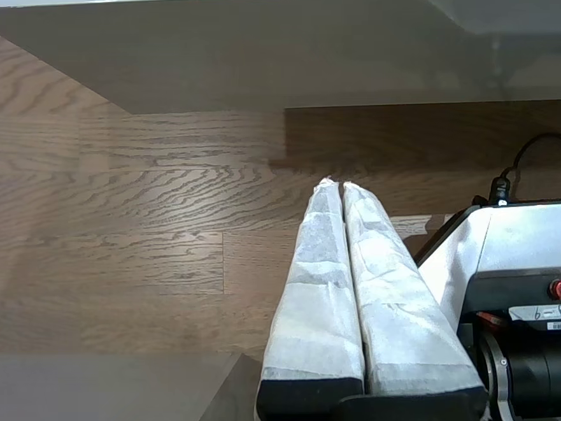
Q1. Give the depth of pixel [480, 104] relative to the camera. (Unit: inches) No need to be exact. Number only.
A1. 32

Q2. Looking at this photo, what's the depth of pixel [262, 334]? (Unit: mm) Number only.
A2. 842

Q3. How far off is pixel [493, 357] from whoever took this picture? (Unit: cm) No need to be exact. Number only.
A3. 61

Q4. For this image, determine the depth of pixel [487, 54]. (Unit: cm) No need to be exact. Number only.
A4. 33

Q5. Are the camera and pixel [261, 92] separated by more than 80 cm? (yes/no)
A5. No

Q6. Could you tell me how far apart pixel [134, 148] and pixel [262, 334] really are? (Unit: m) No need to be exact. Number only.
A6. 0.48

